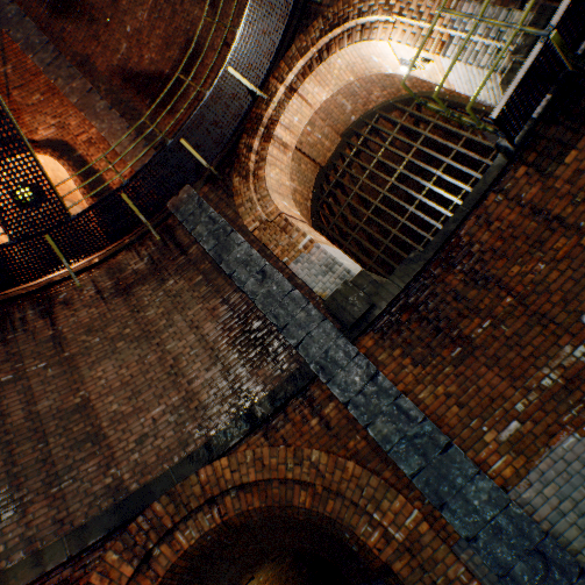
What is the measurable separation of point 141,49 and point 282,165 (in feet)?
16.8

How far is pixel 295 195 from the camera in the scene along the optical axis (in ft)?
31.5

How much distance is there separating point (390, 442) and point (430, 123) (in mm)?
7162

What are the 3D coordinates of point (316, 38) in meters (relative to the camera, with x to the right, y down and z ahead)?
(0.43, -4.64, 6.98)

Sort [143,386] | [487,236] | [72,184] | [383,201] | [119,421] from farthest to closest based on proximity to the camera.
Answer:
[383,201]
[72,184]
[143,386]
[119,421]
[487,236]

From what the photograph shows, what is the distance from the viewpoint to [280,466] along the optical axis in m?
4.86

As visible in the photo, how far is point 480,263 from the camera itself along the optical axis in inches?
200

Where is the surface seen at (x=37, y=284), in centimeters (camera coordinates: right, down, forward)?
(-514, -15, 730)

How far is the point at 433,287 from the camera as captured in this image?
5.32 metres

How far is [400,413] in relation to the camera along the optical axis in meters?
4.76

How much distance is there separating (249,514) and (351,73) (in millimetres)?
7850

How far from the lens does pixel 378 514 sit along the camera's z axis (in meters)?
4.37

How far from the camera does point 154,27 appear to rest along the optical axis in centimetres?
924

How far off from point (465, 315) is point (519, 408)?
49.5 inches

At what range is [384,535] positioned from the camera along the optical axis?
437cm

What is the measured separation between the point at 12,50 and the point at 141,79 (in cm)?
330

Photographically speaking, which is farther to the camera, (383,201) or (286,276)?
(383,201)

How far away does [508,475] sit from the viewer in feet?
14.0

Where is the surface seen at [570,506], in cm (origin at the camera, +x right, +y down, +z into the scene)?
(293, 227, 399)

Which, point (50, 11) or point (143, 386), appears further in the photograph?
point (50, 11)

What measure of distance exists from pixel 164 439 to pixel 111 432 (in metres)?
0.84

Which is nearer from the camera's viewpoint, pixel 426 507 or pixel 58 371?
pixel 426 507

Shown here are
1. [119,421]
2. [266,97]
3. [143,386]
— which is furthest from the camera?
[266,97]
